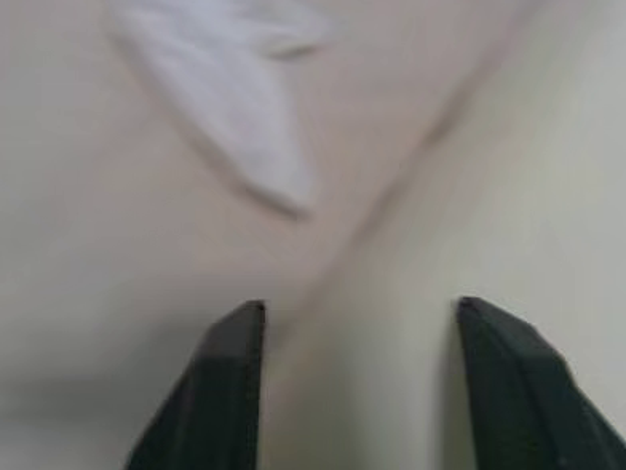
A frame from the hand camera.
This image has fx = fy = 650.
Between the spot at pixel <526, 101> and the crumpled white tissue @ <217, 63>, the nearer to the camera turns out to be the spot at pixel <526, 101>.
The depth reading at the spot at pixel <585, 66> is 141 mm.
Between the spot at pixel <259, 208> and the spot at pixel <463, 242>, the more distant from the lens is the spot at pixel <259, 208>.
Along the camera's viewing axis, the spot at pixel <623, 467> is 73 mm out.
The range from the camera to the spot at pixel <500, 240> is 119 mm.
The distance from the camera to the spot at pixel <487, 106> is 144 mm.
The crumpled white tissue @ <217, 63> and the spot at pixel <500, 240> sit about 88 mm from each other.
